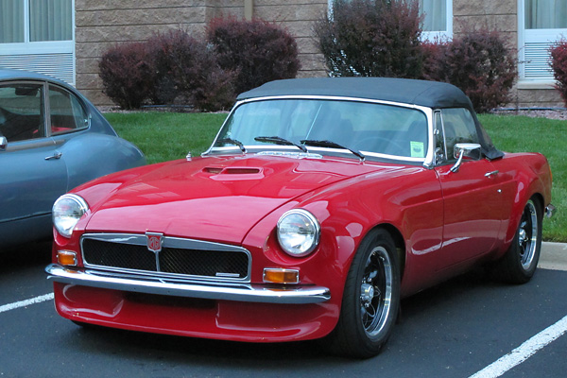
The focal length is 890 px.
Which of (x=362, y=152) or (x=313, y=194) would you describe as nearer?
(x=313, y=194)

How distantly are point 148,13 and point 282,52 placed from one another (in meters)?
3.53

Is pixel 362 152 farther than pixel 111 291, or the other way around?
pixel 362 152

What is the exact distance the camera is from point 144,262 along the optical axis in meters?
4.35

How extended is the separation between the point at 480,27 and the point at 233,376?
12.7 metres

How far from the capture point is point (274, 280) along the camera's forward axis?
4.12m

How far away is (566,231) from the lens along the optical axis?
761cm

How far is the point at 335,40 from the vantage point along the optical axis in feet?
46.0

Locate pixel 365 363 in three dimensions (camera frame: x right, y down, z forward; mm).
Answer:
(407, 868, 4430)

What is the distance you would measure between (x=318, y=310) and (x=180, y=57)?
10932 millimetres

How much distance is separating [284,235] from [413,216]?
966 millimetres

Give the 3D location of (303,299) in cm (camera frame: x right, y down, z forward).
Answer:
(9, 50, 407)

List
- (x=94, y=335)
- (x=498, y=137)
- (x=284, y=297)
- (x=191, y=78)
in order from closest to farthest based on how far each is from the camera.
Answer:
1. (x=284, y=297)
2. (x=94, y=335)
3. (x=498, y=137)
4. (x=191, y=78)

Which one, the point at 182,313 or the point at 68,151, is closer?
the point at 182,313

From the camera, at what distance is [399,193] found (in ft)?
15.7

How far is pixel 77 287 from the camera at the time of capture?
4.57m

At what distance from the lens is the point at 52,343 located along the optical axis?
15.6 feet

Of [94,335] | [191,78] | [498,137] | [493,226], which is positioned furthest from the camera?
[191,78]

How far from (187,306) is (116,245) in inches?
19.2

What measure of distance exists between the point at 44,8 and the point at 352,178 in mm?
15912

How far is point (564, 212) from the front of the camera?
27.3 ft

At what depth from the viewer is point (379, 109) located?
5641 millimetres

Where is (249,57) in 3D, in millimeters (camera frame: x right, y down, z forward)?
(-566, -2225, 15023)
